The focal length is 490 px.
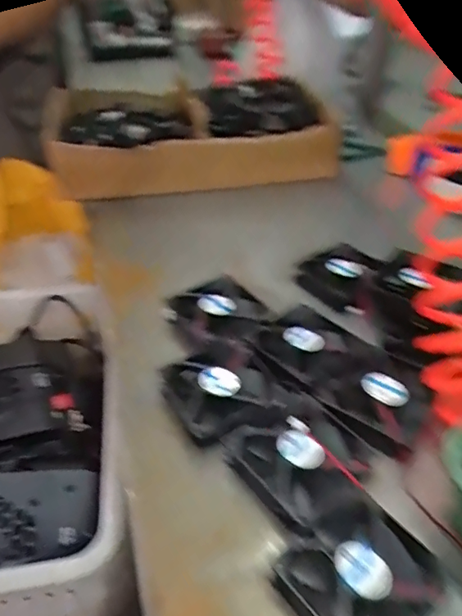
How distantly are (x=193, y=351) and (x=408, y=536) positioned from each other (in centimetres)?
25.3

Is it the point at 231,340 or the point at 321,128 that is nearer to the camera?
the point at 231,340

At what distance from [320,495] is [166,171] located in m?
0.577

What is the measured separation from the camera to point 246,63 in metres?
1.014

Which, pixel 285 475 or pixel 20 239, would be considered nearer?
pixel 285 475

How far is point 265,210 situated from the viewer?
90.1 cm

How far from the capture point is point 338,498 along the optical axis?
1.266ft

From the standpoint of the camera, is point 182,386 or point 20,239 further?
point 20,239

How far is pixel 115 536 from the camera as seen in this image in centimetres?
44.0

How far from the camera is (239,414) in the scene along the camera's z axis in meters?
0.437

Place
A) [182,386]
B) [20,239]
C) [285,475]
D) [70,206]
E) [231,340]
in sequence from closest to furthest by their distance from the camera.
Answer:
[285,475]
[182,386]
[231,340]
[70,206]
[20,239]

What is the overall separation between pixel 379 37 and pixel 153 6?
843 mm

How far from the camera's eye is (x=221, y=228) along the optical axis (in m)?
0.888

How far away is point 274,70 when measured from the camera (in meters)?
1.012

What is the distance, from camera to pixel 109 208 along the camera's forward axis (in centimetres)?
78.2

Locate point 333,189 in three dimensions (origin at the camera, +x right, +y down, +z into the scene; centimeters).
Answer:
(19.2, -22.1, 91.5)

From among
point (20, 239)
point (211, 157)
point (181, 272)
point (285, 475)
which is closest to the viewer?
point (285, 475)

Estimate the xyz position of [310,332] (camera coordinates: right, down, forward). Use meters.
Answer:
(0.084, 0.025, 0.513)

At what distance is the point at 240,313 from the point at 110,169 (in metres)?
0.356

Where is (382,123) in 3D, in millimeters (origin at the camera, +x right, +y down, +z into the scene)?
(328, -398, 1056)

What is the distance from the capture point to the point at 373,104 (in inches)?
41.07

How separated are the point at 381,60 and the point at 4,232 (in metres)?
0.899

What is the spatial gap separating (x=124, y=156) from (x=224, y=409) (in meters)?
0.455
